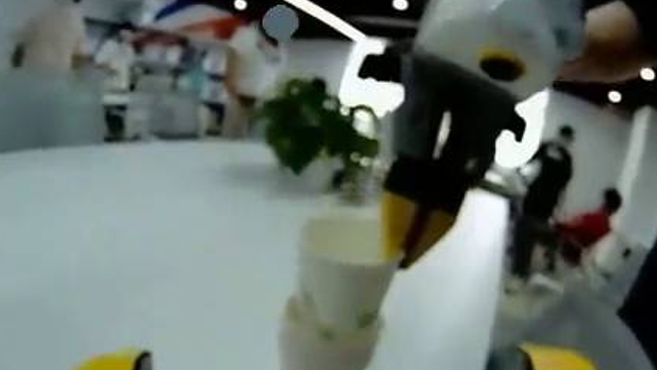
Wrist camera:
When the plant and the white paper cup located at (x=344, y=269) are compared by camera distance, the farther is the plant.
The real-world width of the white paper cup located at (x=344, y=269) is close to 2.2 in.
